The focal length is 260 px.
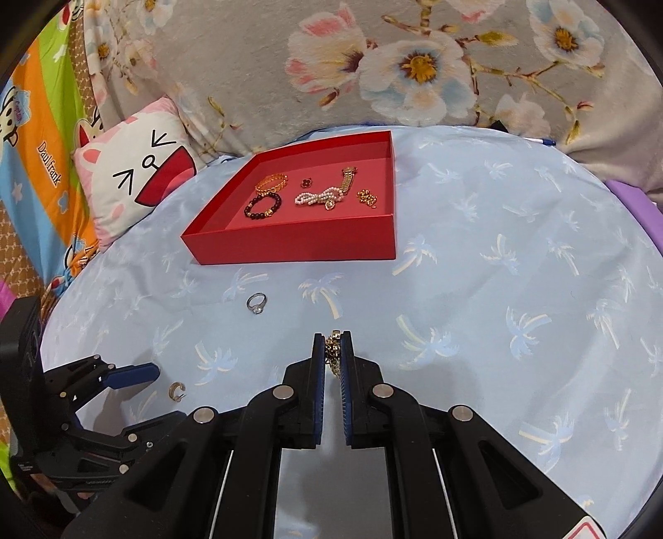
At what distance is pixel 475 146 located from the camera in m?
0.324

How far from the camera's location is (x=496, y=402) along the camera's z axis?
4.91 inches

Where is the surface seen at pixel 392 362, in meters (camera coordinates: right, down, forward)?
(0.040, 0.057, 0.164)

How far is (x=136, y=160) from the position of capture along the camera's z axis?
0.449 meters

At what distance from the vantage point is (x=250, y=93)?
1.476 feet

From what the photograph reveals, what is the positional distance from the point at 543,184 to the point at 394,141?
0.256 meters

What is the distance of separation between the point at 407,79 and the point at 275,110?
0.979 feet

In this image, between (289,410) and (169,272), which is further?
(169,272)

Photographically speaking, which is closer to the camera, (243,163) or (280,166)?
(280,166)

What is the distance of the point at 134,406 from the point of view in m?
0.167

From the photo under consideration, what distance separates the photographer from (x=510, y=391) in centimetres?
12.6

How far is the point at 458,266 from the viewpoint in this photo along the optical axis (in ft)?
0.688

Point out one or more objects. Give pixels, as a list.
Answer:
- gold chain earring (332, 353)

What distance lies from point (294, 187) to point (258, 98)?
0.981 ft

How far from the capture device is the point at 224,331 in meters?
0.214

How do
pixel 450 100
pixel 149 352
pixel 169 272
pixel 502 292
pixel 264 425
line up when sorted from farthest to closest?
pixel 450 100 > pixel 169 272 > pixel 149 352 > pixel 502 292 > pixel 264 425

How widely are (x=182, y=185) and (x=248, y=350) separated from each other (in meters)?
0.540

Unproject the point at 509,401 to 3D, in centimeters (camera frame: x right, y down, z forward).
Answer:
(11.3, 7.8, 12.1)
